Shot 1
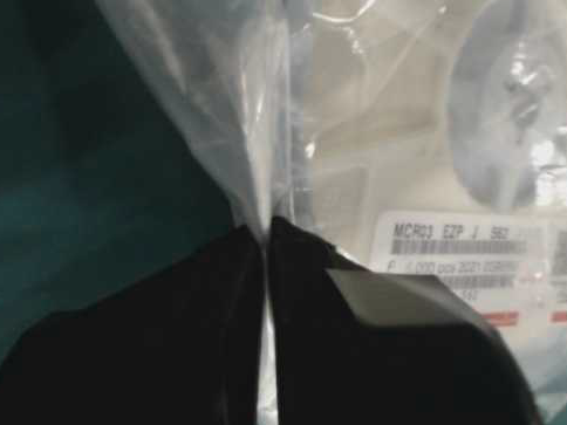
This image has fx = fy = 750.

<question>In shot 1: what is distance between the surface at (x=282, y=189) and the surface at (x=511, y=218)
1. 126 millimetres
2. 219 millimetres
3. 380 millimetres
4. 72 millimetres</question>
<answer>4. 72 millimetres</answer>
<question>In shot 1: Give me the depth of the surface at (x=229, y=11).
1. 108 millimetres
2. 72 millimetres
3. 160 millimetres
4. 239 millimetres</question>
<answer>3. 160 millimetres</answer>
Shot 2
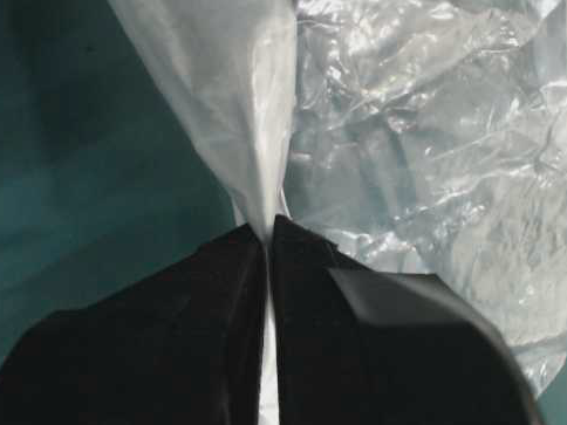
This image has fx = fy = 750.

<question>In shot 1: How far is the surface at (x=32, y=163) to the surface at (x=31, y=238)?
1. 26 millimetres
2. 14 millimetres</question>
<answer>2. 14 millimetres</answer>
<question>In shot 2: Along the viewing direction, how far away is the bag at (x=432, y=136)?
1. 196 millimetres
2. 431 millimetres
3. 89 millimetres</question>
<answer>1. 196 millimetres</answer>
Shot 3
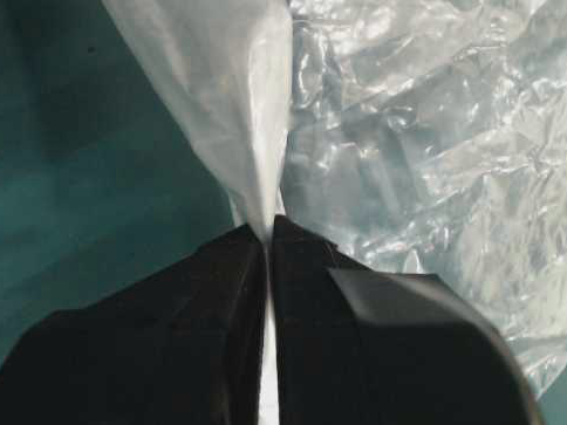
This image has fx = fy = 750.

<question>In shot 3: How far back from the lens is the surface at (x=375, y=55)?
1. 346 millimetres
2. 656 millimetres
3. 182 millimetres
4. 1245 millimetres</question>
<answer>3. 182 millimetres</answer>
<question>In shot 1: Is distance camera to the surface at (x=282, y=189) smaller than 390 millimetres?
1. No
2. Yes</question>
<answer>2. Yes</answer>
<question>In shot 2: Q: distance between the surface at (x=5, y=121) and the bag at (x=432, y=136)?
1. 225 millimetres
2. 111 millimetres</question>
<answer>2. 111 millimetres</answer>
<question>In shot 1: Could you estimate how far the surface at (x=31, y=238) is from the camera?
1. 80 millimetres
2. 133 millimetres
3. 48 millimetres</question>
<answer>2. 133 millimetres</answer>
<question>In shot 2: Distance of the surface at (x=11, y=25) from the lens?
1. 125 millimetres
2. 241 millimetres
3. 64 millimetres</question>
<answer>1. 125 millimetres</answer>
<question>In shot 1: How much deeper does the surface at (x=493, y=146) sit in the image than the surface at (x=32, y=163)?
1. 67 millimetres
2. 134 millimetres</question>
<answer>1. 67 millimetres</answer>
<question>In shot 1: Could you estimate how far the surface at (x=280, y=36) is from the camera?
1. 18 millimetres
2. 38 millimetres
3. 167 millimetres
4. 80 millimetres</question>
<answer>3. 167 millimetres</answer>
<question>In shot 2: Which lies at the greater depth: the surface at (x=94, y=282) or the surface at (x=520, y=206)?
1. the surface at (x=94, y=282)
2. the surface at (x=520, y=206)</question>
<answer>2. the surface at (x=520, y=206)</answer>
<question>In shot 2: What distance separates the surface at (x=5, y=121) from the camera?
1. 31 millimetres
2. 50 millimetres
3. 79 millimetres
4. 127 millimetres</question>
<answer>4. 127 millimetres</answer>
